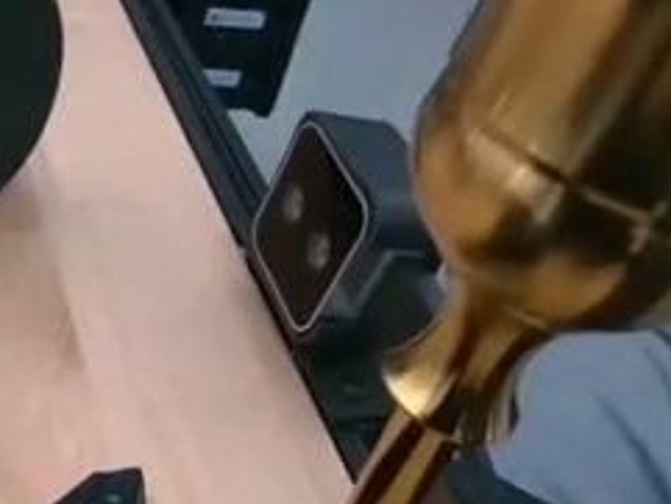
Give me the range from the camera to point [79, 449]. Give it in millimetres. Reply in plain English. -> Along the camera's viewing axis, point [79, 449] is 198 millimetres out.
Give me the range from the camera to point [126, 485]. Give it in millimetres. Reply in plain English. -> Along the camera's viewing axis, point [126, 485] is 93 millimetres out.
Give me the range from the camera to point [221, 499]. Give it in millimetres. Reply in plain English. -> Along the camera's viewing axis, point [221, 499] is 202 millimetres out.
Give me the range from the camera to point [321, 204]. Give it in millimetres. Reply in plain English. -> Along the camera's viewing axis, point [321, 204] is 232 millimetres out.
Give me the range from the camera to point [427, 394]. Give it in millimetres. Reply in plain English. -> Along the camera's viewing axis, point [427, 394] is 76 millimetres out.
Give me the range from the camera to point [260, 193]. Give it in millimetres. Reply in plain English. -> Along the camera's viewing axis, point [260, 193] is 297 millimetres out.
